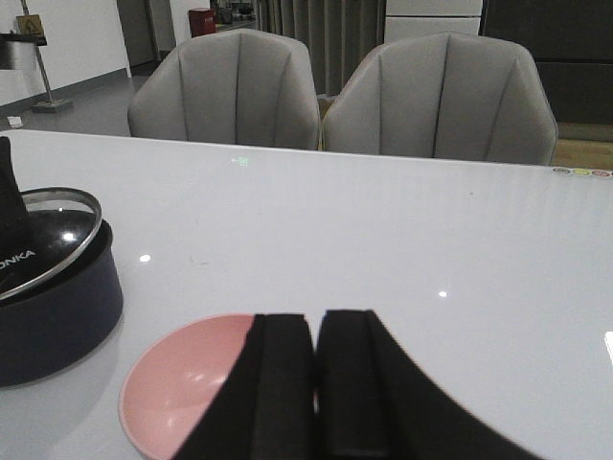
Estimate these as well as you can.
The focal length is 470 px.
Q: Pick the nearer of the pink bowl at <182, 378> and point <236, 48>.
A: The pink bowl at <182, 378>.
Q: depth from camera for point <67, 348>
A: 16.0 inches.
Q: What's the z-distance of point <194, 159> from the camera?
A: 34.6 inches.
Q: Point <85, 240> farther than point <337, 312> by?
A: 12.0 inches.
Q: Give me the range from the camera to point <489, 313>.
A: 18.6 inches.
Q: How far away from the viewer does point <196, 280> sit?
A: 21.1 inches.
